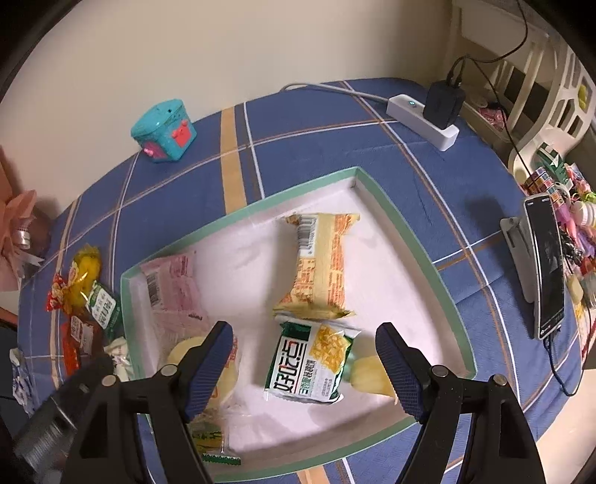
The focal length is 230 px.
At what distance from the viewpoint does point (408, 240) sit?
0.19 m

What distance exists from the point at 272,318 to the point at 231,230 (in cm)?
9.7

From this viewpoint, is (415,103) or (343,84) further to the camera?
(343,84)

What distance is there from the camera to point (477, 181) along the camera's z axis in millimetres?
233

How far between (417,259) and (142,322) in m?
0.29

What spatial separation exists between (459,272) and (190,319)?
256 millimetres

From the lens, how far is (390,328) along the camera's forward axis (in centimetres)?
9.6

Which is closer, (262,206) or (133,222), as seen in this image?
(262,206)

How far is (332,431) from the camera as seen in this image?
154mm

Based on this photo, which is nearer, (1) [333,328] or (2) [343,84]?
(1) [333,328]

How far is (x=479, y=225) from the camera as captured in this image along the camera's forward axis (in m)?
0.21

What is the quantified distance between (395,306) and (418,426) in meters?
0.12

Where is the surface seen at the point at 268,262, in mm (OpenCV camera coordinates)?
(-31, 1, 216)

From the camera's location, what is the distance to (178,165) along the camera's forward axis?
0.29 meters

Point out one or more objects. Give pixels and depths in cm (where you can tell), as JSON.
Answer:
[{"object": "charger", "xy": [444, 104], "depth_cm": 20.1}, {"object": "green-rimmed white tray", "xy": [402, 231], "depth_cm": 19.3}, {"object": "yellow-orange pack", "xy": [320, 261], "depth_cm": 16.7}, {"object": "teal toy box", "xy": [164, 130], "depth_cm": 24.3}, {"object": "green-and-yellow pack", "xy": [313, 361], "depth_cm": 15.4}, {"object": "clear bun pack", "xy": [224, 376]}]

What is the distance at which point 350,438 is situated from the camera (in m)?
0.14

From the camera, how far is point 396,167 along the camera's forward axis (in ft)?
0.81

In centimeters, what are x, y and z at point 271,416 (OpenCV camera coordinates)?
(-2.7, 13.3, 16.4)
